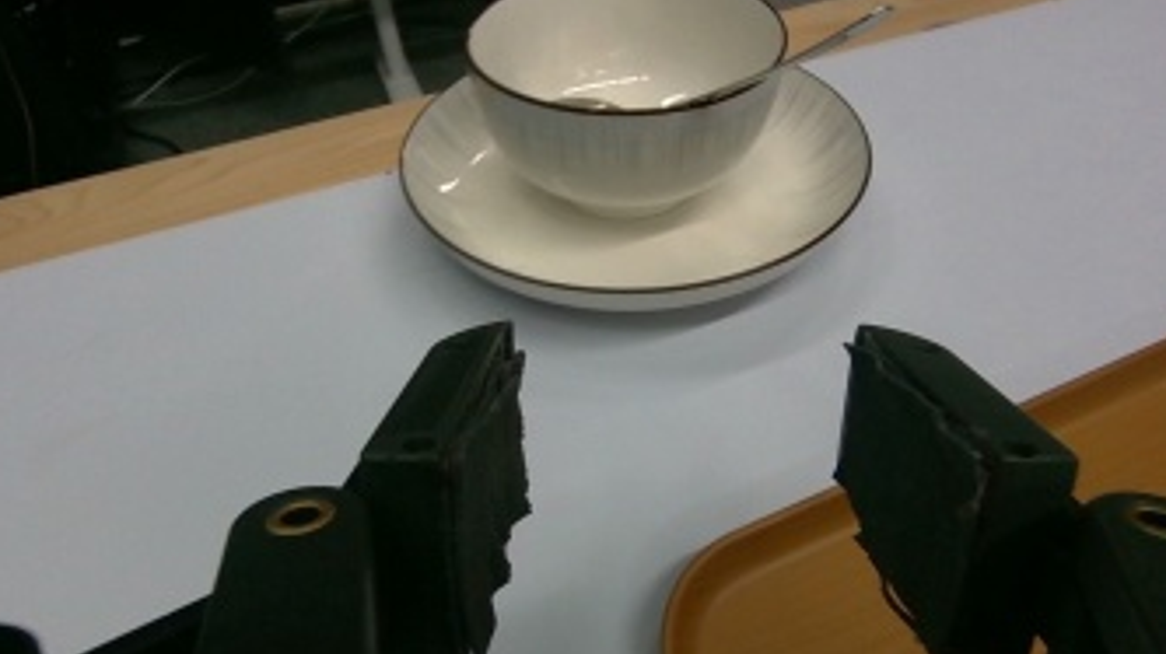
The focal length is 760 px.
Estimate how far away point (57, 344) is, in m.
0.277
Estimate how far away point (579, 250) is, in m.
0.290
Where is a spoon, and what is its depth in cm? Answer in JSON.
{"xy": [877, 12], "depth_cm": 46.4}
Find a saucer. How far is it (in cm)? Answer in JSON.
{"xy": [688, 257], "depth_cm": 28.8}
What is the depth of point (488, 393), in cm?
9.0
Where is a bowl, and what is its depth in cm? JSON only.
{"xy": [635, 36], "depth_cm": 31.5}
